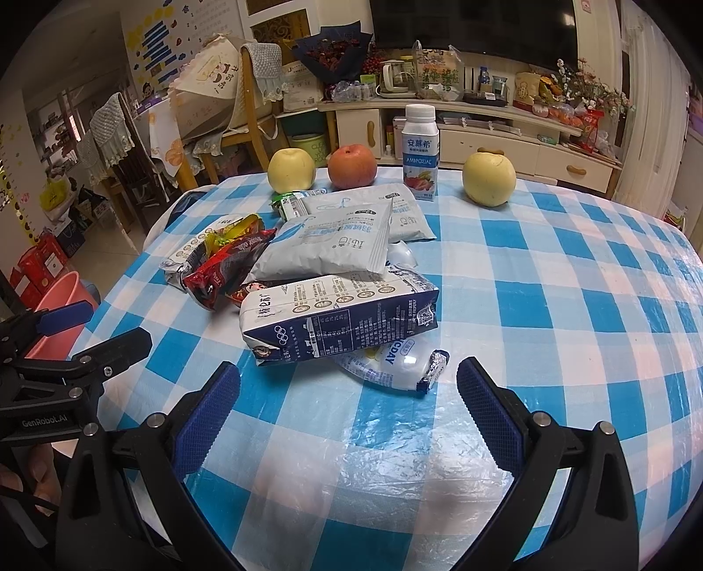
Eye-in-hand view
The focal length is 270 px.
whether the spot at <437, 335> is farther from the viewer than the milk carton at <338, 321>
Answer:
yes
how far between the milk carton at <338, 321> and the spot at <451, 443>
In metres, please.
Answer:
approximately 0.113 m
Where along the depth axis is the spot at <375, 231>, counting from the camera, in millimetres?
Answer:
approximately 216 mm
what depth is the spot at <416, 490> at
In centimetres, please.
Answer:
approximately 13.0 cm
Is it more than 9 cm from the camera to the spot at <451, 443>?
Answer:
yes
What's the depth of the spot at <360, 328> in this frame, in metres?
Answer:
approximately 0.171 m
